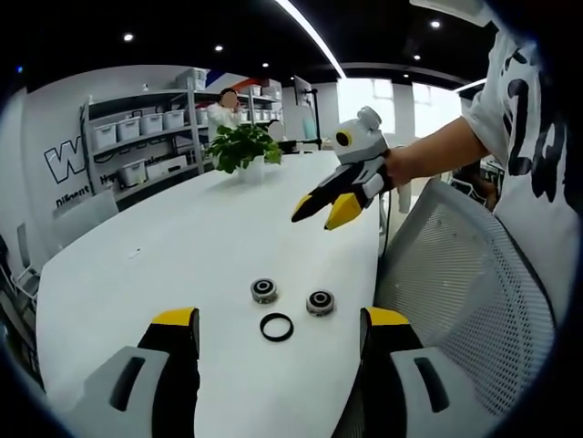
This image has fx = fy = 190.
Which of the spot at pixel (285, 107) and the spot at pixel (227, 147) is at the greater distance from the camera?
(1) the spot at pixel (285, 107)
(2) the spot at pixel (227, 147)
1
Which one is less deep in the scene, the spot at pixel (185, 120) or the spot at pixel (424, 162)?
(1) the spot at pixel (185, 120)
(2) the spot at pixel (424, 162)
2
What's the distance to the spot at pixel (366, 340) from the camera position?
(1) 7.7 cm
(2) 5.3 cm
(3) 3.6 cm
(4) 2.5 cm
1
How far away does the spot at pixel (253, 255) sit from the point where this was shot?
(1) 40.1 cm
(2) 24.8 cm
1
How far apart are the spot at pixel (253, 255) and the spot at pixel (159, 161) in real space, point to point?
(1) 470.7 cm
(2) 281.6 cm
2
